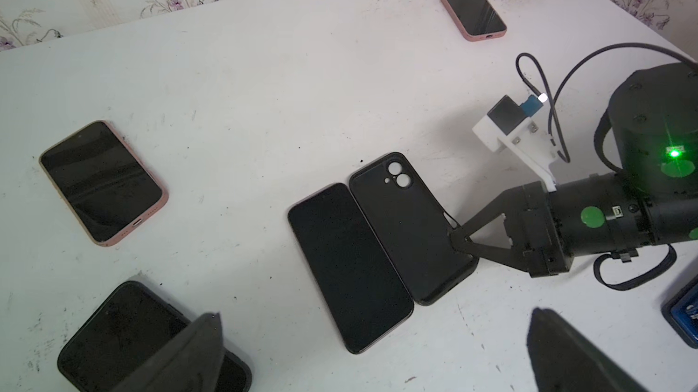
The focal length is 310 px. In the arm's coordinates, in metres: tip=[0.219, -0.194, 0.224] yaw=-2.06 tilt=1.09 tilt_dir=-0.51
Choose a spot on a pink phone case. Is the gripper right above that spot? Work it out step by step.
Pink phone case: at (114, 240)
Spot straight below the gripper: (368, 369)
Error right in the picture ≈ -0.255 m
Error up in the picture ≈ 0.101 m
Picture right, in the arm's axes = (cos(yaw), sin(yaw)) = (cos(-2.06), sin(-2.06)) = (-0.470, -0.883)
Picture up, in the arm's axes = (-sin(yaw), cos(yaw)) = (0.883, -0.470)
Move = error right * picture right + error up * picture up = -0.255 * (-0.470, -0.883) + 0.101 * (0.883, -0.470) = (0.209, 0.178) m
Goal = tip + move = (0.219, -0.194) + (0.209, 0.178) = (0.428, -0.016) m
Length of the move = sqrt(0.209^2 + 0.178^2) = 0.275 m
Lined up (within 0.02 m)? 0.275 >= 0.02, so no
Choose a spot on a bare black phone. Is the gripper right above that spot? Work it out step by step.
Bare black phone: at (133, 323)
Spot straight below the gripper: (368, 369)
Error right in the picture ≈ -0.206 m
Error up in the picture ≈ 0.031 m
Picture right, in the arm's axes = (cos(yaw), sin(yaw)) = (cos(-2.06), sin(-2.06)) = (-0.470, -0.883)
Picture up, in the arm's axes = (-sin(yaw), cos(yaw)) = (0.883, -0.470)
Move = error right * picture right + error up * picture up = -0.206 * (-0.470, -0.883) + 0.031 * (0.883, -0.470) = (0.124, 0.167) m
Goal = tip + move = (0.219, -0.194) + (0.124, 0.167) = (0.343, -0.027) m
Length of the move = sqrt(0.124^2 + 0.167^2) = 0.208 m
Lined up (within 0.02 m)? 0.208 >= 0.02, so no
